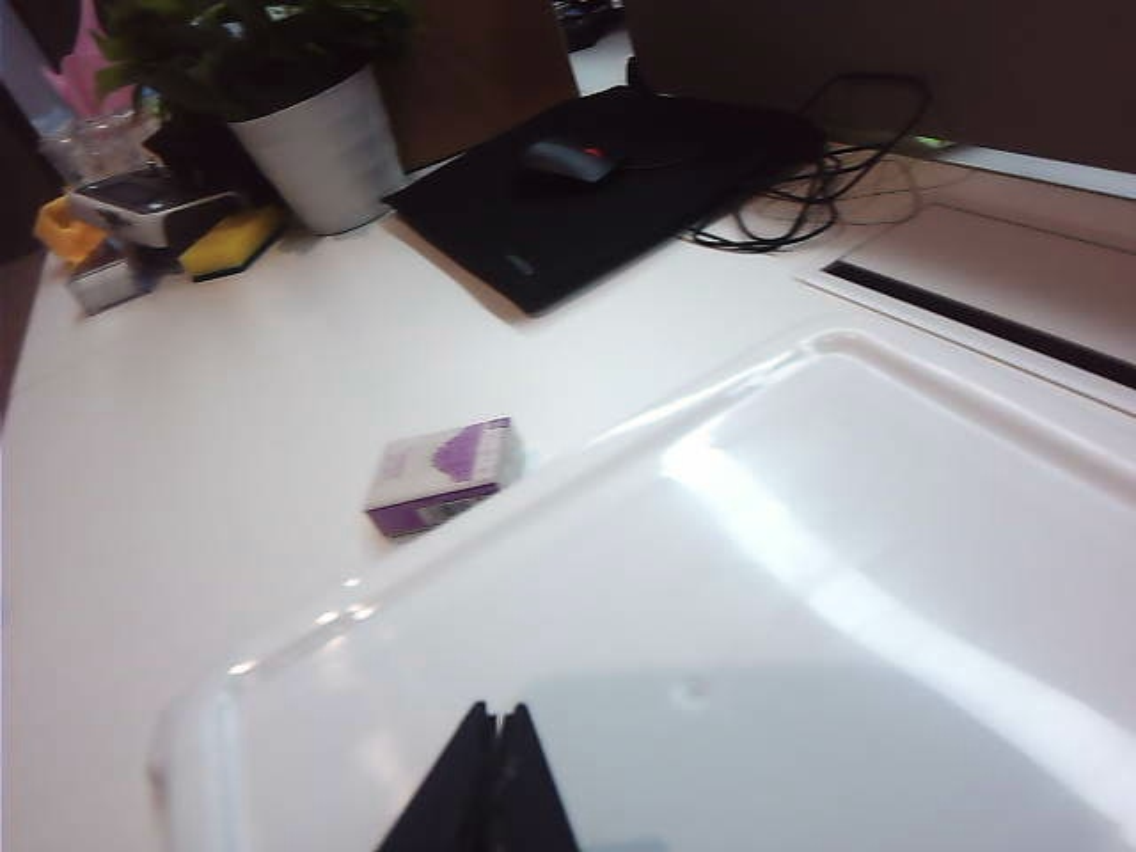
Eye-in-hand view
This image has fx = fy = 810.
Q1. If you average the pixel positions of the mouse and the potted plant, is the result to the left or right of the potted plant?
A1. right

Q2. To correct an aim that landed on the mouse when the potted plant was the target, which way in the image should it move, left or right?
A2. left

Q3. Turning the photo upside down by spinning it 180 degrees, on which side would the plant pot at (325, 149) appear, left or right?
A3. right

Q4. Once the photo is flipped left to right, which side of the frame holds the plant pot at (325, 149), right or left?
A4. right

